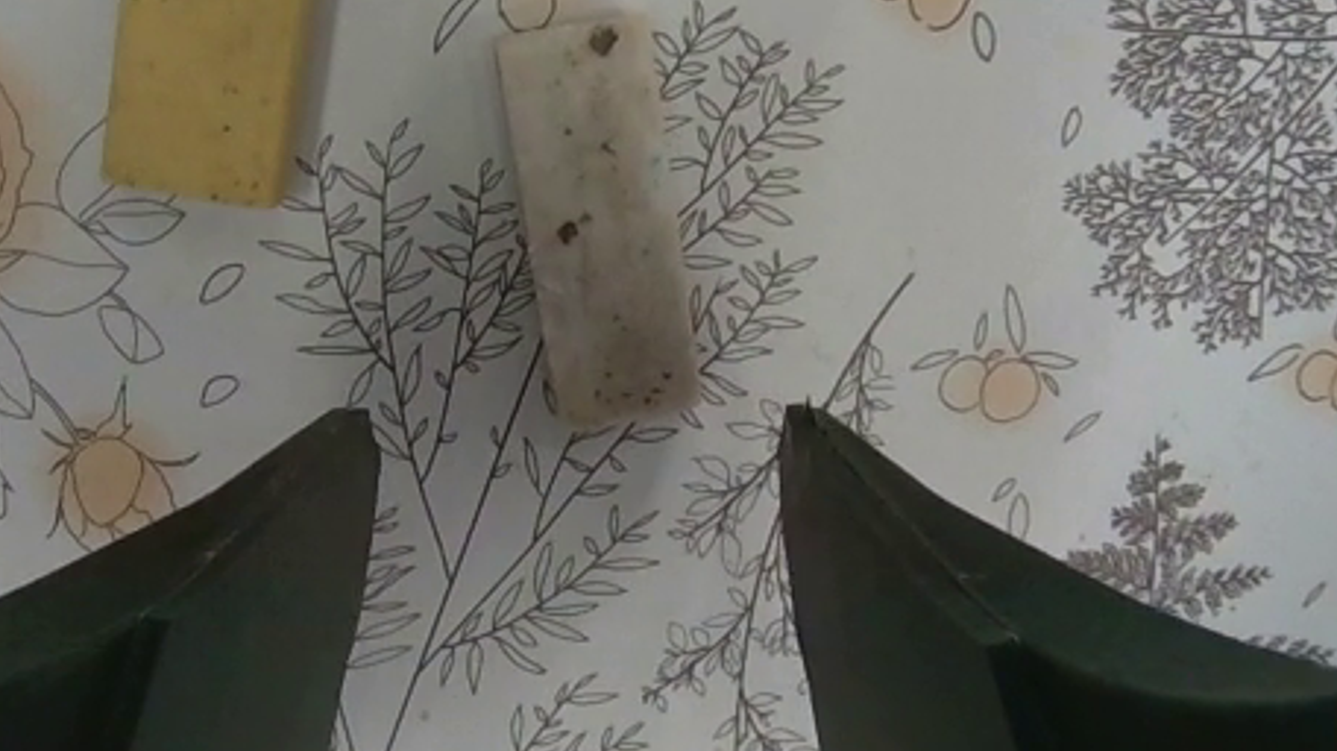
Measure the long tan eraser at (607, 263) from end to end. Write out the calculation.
Actual size ≈ 5.3 cm
Edge pixels: (571, 26), (632, 418)
Size in pixels = √((632 - 571)² + (418 - 26)²) = 397 px
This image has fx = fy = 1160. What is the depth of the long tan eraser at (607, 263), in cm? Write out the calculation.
Depth = focal length · actual size / size in pixels = 1160 · 5.3 / 397 = 15.5 cm
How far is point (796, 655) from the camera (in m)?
0.18
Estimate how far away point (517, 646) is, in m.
0.18
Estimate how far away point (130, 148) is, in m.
0.14
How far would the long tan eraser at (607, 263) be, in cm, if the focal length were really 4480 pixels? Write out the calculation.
Depth = focal length · actual size / size in pixels = 4480 · 5.3 / 397 = 59.8 cm
